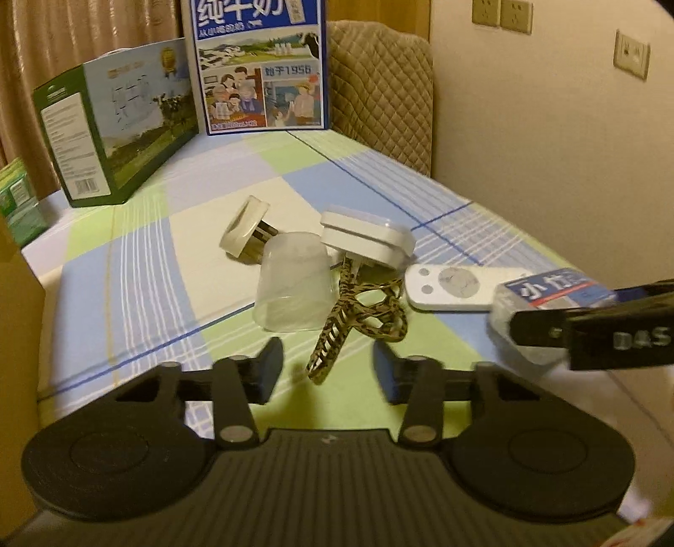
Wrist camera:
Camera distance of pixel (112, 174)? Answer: approx. 31.8 centimeters
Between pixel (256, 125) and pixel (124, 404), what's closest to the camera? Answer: pixel (124, 404)
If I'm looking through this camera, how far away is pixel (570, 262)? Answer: approx. 62.6 centimeters
